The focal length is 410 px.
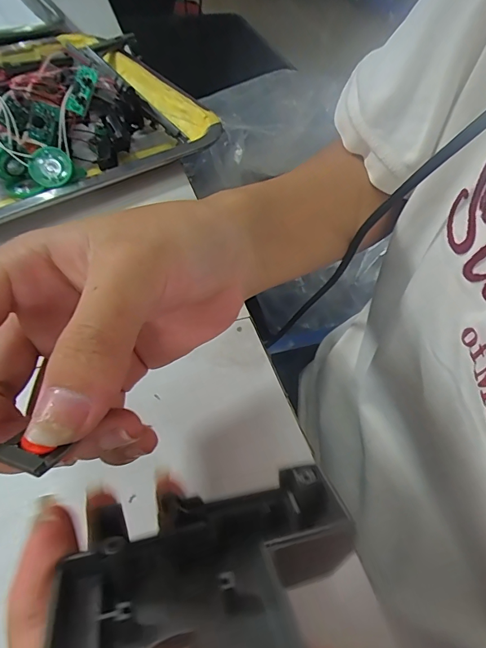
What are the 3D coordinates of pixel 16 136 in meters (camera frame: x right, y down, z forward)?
(-0.164, -0.136, 0.295)

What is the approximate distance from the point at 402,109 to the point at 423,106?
12mm

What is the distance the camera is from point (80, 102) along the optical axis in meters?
0.26

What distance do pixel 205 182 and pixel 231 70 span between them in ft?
2.32

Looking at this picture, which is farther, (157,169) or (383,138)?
(157,169)

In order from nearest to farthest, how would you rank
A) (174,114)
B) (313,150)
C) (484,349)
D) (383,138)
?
(484,349), (383,138), (174,114), (313,150)

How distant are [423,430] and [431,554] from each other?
81mm

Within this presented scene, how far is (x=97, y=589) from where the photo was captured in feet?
0.36

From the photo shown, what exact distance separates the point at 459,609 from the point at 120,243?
280 millimetres

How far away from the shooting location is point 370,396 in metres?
0.30

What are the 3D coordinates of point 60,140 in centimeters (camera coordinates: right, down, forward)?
(-13.9, -14.0, 30.9)

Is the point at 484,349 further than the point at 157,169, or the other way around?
the point at 157,169

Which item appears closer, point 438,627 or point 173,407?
point 173,407

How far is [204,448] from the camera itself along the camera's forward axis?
8.01 inches

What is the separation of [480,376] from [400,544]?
0.15m

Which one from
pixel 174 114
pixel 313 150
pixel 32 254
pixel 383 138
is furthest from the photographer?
pixel 313 150

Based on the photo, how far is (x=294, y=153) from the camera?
0.65m

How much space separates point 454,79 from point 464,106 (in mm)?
14

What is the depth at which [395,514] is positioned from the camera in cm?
28.3

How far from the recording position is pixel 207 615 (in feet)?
0.37

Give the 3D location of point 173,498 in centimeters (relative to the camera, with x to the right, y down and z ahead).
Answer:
(-2.2, 5.5, 12.7)

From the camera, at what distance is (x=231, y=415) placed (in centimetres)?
21.4

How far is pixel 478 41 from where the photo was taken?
7.23 inches
